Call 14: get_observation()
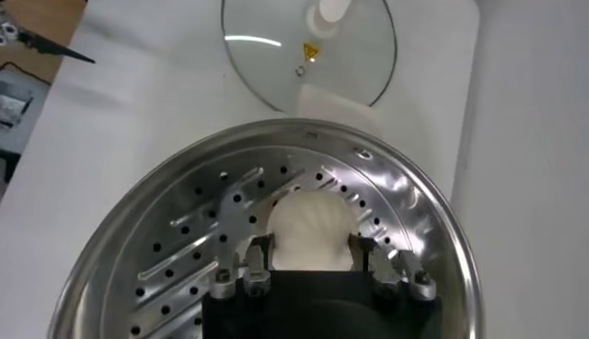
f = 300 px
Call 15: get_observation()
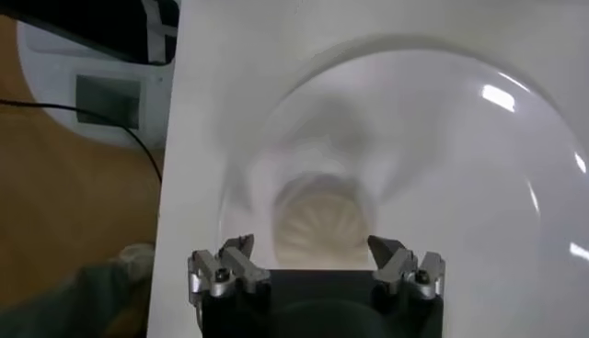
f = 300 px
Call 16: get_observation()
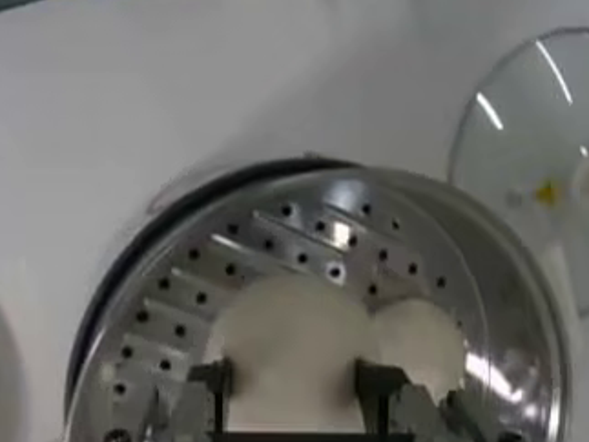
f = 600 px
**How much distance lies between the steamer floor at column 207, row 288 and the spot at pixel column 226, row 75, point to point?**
about 20.6 centimeters

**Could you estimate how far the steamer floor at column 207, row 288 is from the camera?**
about 36.2 centimeters

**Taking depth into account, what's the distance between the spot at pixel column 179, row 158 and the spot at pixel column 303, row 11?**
about 16.2 centimeters

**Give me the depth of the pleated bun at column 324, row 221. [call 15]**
about 25.5 centimeters

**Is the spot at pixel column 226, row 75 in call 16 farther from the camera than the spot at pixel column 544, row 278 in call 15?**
yep

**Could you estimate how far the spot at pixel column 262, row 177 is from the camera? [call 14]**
about 26.8 centimeters

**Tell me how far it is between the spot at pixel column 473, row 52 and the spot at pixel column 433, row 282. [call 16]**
about 26.2 centimeters

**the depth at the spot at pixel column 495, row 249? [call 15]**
about 26.2 centimeters

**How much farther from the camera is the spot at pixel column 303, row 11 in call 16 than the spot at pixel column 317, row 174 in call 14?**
23.3 centimeters

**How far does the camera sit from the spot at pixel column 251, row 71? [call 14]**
about 42.8 centimeters

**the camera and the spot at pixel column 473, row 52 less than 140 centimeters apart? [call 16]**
yep

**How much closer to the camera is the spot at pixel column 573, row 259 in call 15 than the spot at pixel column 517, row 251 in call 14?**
13.9 centimeters

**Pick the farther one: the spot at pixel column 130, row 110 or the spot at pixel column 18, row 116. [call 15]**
the spot at pixel column 18, row 116

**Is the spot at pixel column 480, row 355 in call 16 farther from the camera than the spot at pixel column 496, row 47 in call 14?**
nope

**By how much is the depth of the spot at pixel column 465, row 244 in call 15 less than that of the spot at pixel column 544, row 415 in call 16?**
12.5 centimeters

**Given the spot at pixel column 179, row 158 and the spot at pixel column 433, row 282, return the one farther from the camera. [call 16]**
the spot at pixel column 179, row 158

